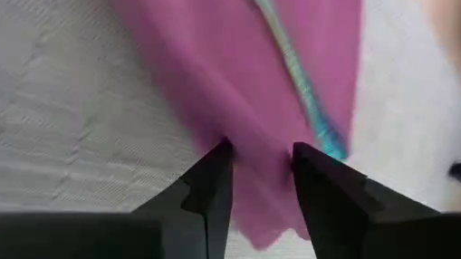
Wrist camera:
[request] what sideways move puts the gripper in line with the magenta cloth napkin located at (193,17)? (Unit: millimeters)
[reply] Probably 27 mm left.
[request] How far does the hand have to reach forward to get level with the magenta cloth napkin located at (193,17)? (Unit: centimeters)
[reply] Looks like 1.5 cm.
